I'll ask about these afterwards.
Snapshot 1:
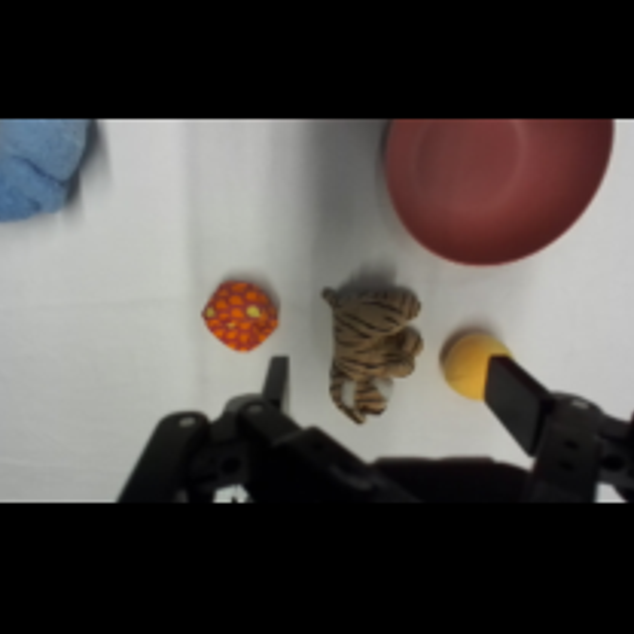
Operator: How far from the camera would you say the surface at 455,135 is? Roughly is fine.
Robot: Its depth is about 33 cm.
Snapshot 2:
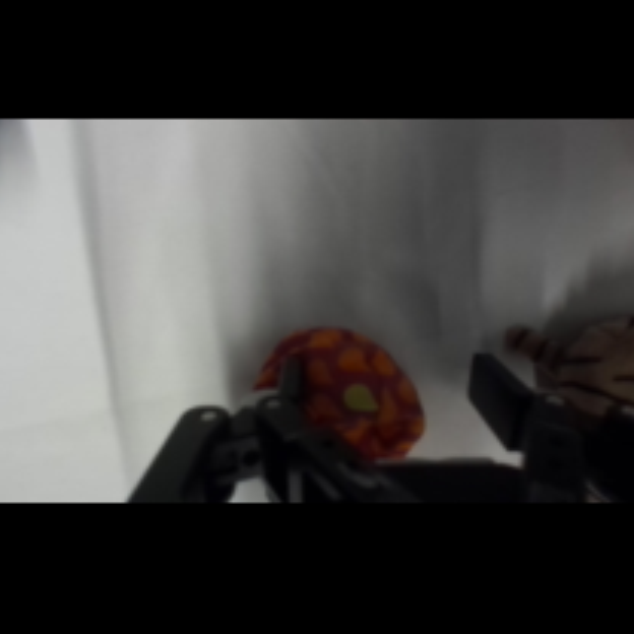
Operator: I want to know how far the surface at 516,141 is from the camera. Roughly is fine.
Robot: Close to 15 cm.
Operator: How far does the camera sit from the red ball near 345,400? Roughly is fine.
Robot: It's 14 cm away.
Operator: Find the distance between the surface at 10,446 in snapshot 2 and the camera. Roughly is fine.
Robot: 20 cm, roughly.
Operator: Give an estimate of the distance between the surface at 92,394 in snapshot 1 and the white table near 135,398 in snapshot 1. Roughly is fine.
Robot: That's roughly 5 cm.
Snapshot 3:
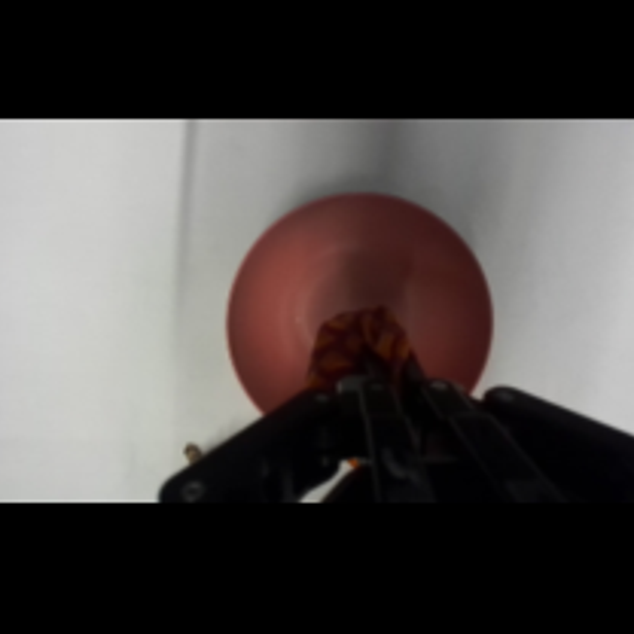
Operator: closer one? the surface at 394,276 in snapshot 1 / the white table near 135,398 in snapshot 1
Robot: The closer one is the surface at 394,276 in snapshot 1.
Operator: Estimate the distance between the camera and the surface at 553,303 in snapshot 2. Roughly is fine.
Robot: The camera is 16 cm from the surface at 553,303 in snapshot 2.
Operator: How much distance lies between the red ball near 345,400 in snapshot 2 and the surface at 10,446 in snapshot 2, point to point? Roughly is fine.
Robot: That's roughly 18 cm.
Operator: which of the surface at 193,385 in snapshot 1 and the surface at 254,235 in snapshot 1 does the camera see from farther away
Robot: The surface at 193,385 in snapshot 1 is more distant.
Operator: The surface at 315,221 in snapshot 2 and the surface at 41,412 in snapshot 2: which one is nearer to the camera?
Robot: the surface at 315,221 in snapshot 2
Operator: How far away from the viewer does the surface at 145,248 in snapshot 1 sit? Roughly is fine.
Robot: The surface at 145,248 in snapshot 1 sits about 38 cm away.
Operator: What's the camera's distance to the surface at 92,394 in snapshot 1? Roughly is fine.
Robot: Around 44 cm.
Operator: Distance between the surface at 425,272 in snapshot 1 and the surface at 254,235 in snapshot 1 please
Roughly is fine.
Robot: Around 18 cm, point to point.
